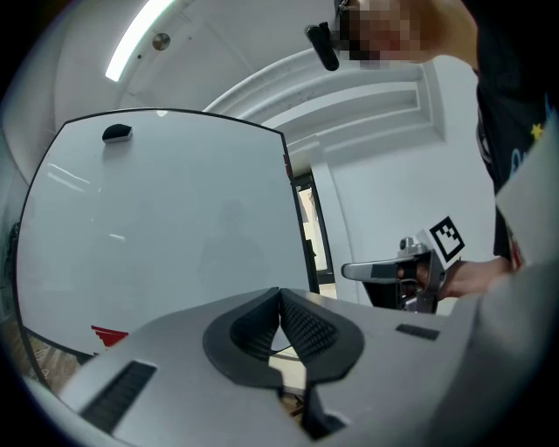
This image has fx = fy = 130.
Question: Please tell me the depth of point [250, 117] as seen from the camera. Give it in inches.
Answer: Around 30.5 in

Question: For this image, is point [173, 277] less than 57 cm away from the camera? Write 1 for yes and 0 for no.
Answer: 1

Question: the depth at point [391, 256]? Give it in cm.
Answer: Around 58.0 cm

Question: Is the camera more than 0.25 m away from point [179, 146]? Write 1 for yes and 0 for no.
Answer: 1

